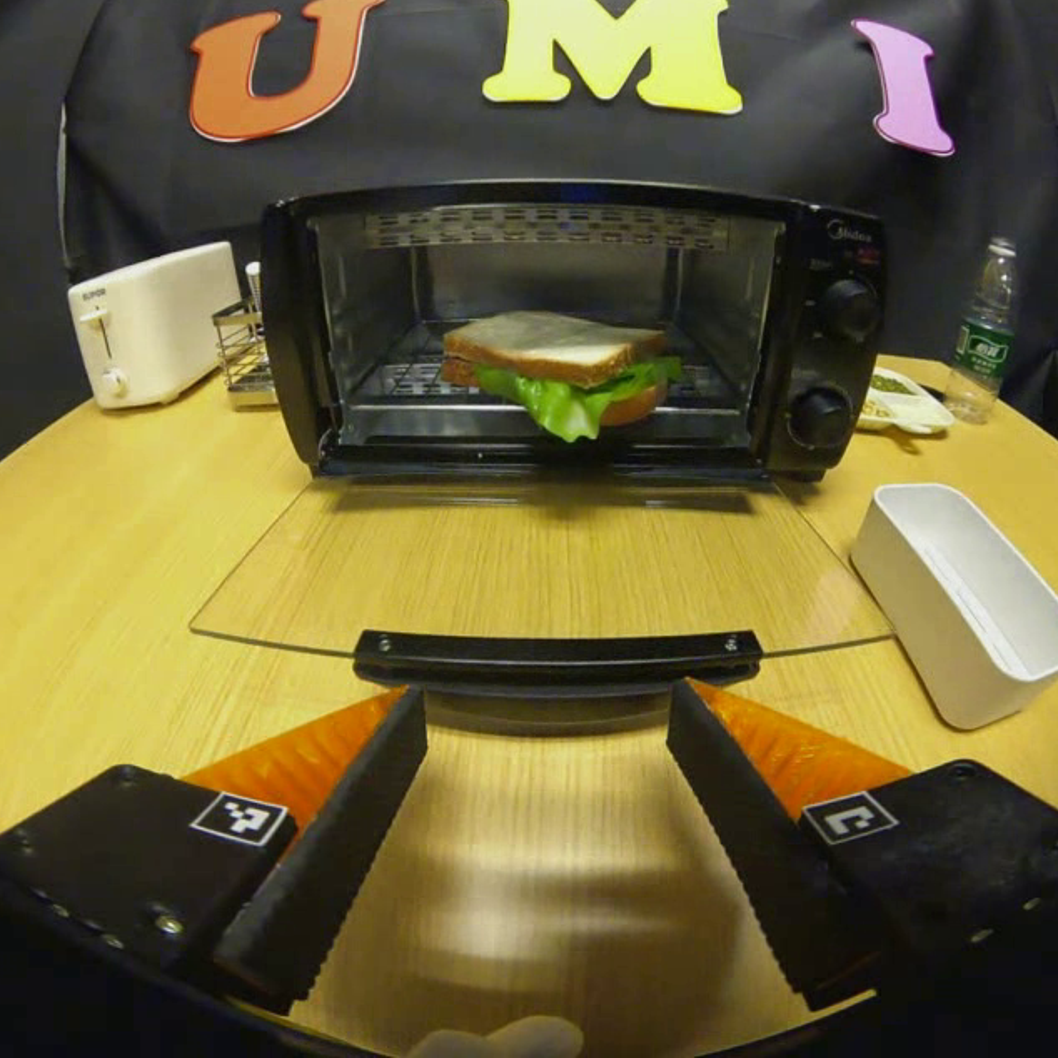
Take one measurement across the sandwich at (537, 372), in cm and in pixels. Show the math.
Real size ≈ 13.0 cm
Edge pixels: (444, 358), (665, 393)
Apparent size = √((665 - 444)² + (393 - 358)²) = 224 px
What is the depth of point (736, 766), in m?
0.093
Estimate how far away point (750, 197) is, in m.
0.216
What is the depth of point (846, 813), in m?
0.062
